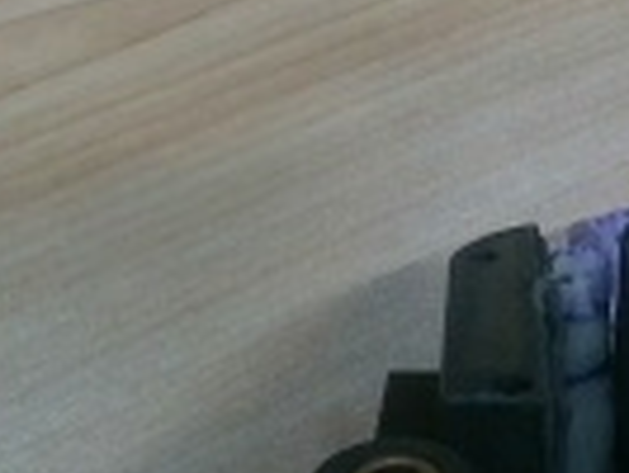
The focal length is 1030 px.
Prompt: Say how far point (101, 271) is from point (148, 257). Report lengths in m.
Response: Around 0.005 meters, point to point.

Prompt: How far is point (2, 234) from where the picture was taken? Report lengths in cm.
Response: Its depth is about 11.8 centimeters.

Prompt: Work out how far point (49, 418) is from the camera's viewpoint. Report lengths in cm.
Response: Looks like 10.8 centimeters.

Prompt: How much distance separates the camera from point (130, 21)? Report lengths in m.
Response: Roughly 0.131 meters.

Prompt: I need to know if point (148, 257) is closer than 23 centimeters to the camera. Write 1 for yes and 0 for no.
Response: 1

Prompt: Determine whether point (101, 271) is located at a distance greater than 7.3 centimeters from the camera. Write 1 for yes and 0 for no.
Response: 1

